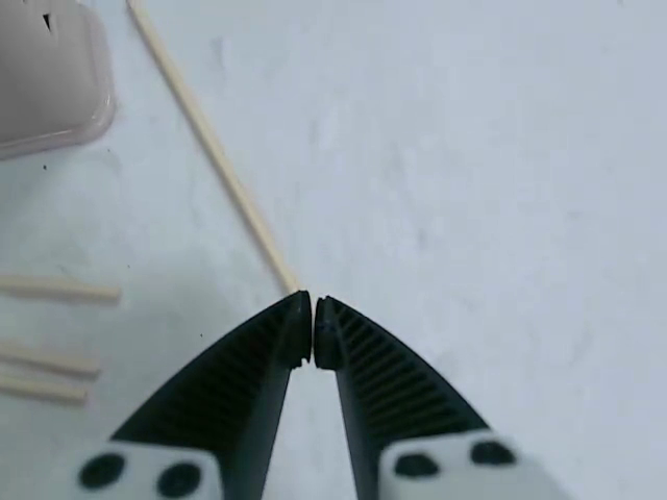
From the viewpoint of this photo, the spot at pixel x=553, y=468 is nineteen centimetres away.
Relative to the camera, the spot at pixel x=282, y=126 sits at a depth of twenty-two centimetres.
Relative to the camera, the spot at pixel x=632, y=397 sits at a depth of nineteen centimetres.
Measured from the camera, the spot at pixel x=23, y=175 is twenty-one centimetres away.
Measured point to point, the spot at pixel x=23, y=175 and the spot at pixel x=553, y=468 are twenty-five centimetres apart.
